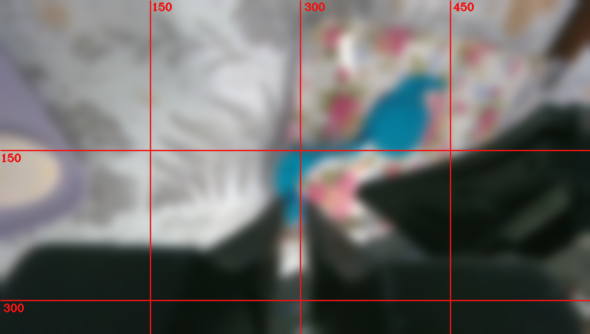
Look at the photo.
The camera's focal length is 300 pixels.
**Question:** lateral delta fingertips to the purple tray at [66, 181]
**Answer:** Left: 16.3 centimeters

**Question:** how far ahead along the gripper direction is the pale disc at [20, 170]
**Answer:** 4.5 centimeters

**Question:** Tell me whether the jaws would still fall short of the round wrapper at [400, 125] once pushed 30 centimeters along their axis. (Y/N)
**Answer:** N

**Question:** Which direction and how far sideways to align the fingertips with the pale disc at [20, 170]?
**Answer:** Left: 18.2 centimeters

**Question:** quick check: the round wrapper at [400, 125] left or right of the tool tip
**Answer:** Right

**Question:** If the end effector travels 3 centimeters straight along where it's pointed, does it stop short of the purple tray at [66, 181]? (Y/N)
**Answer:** Y

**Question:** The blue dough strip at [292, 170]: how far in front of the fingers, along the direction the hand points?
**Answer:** 8.8 centimeters

